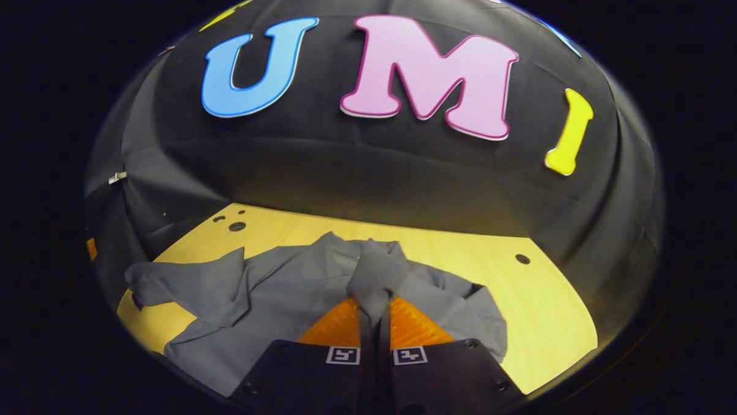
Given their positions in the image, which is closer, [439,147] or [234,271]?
[234,271]

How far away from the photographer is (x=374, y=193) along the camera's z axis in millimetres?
497

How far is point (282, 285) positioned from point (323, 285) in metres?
0.083

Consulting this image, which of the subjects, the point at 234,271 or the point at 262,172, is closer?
the point at 234,271

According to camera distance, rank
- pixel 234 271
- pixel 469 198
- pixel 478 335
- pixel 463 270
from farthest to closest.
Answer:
pixel 469 198
pixel 463 270
pixel 234 271
pixel 478 335

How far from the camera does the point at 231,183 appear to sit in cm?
49.8

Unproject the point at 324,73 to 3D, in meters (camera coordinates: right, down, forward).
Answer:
(-0.089, -0.303, 0.296)

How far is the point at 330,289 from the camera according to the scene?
13.20 inches

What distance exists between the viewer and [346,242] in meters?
0.465

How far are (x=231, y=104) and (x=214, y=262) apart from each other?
1.329 ft

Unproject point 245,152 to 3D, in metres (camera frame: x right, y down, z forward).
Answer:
(-0.325, -0.167, 0.426)

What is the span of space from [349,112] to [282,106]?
156 mm

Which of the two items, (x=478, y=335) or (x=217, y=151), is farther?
(x=217, y=151)

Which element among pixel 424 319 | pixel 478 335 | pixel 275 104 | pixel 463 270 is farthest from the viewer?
pixel 463 270

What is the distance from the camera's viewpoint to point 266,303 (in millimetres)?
278

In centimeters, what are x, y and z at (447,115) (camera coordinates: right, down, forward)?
(15.8, -21.4, 33.6)

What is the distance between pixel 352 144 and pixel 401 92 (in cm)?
16.6

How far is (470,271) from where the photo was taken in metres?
0.400

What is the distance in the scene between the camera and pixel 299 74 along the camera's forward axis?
11.61 inches

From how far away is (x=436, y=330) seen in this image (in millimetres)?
80

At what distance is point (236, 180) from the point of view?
48.8cm

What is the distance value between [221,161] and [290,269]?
1.308 ft

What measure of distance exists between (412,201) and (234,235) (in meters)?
0.502
